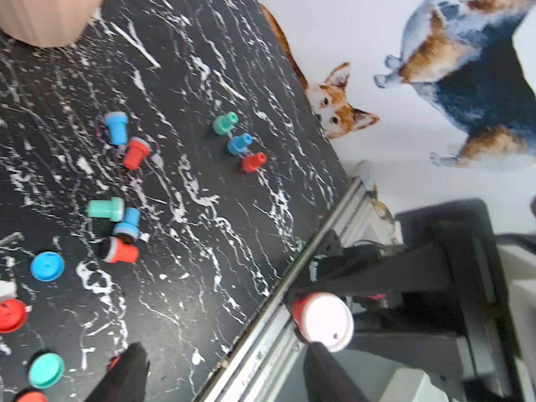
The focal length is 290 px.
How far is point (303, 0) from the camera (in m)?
0.629
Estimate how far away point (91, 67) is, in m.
0.366
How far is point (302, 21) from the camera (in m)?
0.650
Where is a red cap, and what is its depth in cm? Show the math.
Pixel: (7, 318)
Endpoints: (3, 301), (13, 331)
Span in pixels = √((13 − 3)² + (331 − 301)²) = 32 px
Physical span ≈ 2.7 cm
Distance from the camera = focal length × physical span ÷ span in pixels = 290 × 2.7 ÷ 32 = 24.5 cm
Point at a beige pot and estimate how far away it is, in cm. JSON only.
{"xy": [39, 1], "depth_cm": 26.3}
